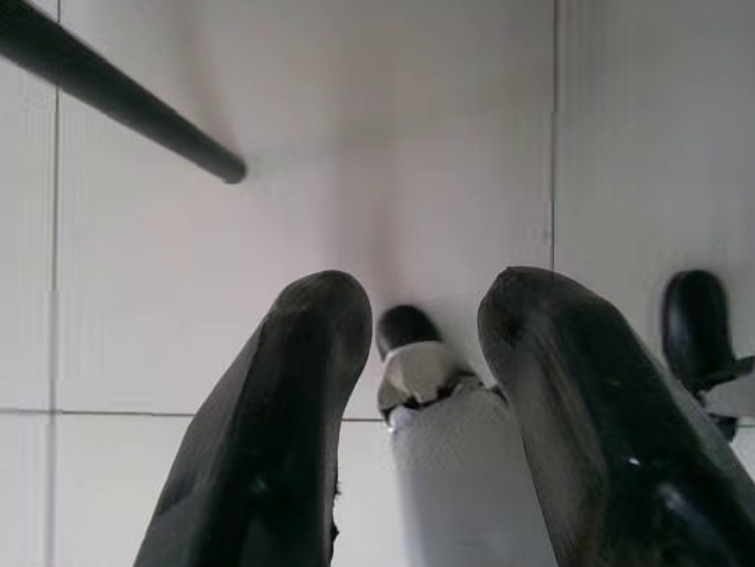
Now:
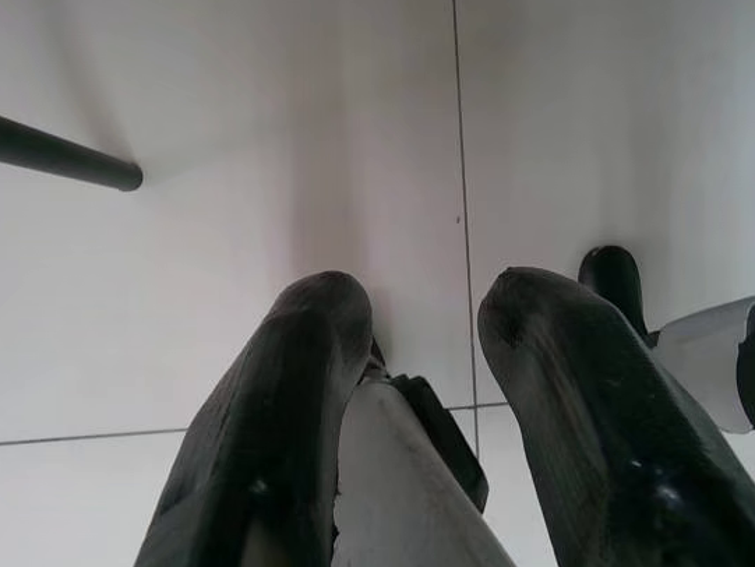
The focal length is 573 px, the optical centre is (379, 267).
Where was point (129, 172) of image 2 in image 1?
[235, 165]
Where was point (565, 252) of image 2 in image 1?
[650, 273]
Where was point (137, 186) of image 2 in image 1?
[239, 179]
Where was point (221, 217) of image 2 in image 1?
[315, 213]
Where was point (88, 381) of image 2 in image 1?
[177, 361]
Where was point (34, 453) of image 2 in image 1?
[120, 424]
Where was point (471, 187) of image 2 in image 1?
[560, 202]
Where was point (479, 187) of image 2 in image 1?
[568, 202]
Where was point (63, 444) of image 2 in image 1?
[147, 419]
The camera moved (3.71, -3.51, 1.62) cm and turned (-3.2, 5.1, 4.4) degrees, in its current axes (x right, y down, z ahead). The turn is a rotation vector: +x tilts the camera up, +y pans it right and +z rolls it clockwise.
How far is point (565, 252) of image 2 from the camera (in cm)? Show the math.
Same point in image 1: (650, 273)
Lens distortion: small
Corrected for the turn = (650, 273) rotated by (3.2, -5.1, -4.4) degrees = (589, 223)
Disparity in y = 223 - 252 = -29 px
Pixels from centre = 223 - 267 = -44 px
Depth = (focal length * move down - pixels from centre * move ahead) / disparity = (573 * (-3.51) - (-44) * 1.62) / (-29) = (-2011.23 - (-71.28)) / (-29) = -1939.95 / (-29) = 66.9 cm
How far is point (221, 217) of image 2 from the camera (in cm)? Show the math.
Same point in image 1: (315, 213)
Lens distortion: small
Corrected for the turn = (315, 213) rotated by (3.2, -5.1, -4.4) degrees = (257, 187)
Disparity in x = 257 - 221 = 36 px
Pixels from centre = 257 - 379 = -122 px
Depth = (focal length * move right - pixels from centre * move ahead) / disparity = (573 * 3.71 - (-122) * 1.62) / 36 = (2125.83 - (-197.64)) / 36 = 2323.47 / 36 = 64.5 cm
